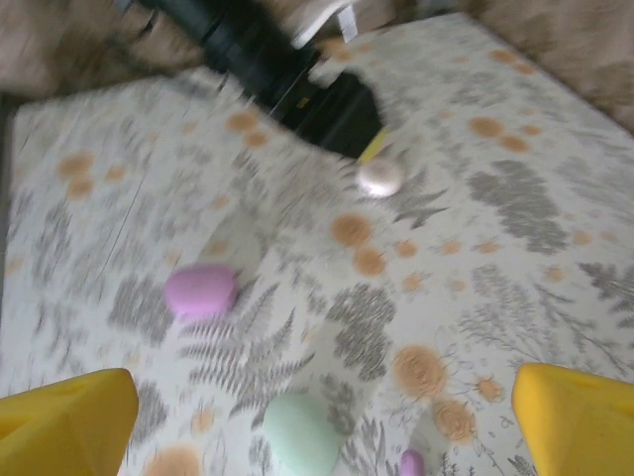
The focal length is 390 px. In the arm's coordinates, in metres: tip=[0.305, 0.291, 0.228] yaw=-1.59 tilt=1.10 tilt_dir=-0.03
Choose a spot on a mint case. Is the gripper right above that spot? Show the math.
Mint case: at (300, 432)
Where the gripper would land: below the image
Offset right in the image ≈ -0.013 m
Offset up in the image ≈ 0.027 m
Image right, in the arm's axes = (cos(yaw), sin(yaw)) = (cos(-1.59), sin(-1.59)) = (-0.019, -1.000)
Image up, in the arm's axes = (-sin(yaw), cos(yaw)) = (1.000, -0.019)
Move = offset right × image right + offset up × image up = -0.013 × (-0.019, -1.000) + 0.027 × (1.000, -0.019) = (0.027, 0.012) m
New position = tip + move = (0.305, 0.291) + (0.027, 0.012) = (0.332, 0.303) m
Distance to move = √(0.027² + 0.012²) = 0.030 m
Lined up (within 0.02 m)? 0.030 ≥ 0.02, so no
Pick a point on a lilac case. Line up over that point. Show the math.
Lilac case: at (200, 291)
Where the gripper would land: below the image
Offset right in the image ≈ -0.097 m
Offset up in the image ≈ 0.135 m
Image right, in the arm's axes = (cos(yaw), sin(yaw)) = (cos(-1.59), sin(-1.59)) = (-0.019, -1.000)
Image up, in the arm's axes = (-sin(yaw), cos(yaw)) = (1.000, -0.019)
Move = offset right × image right + offset up × image up = -0.097 × (-0.019, -1.000) + 0.135 × (1.000, -0.019) = (0.137, 0.094) m
New position = tip + move = (0.305, 0.291) + (0.137, 0.094) = (0.442, 0.385) m
Distance to move = √(0.137² + 0.094²) = 0.166 m
Already lined up (within 0.02 m)? 0.166 ≥ 0.02, so no
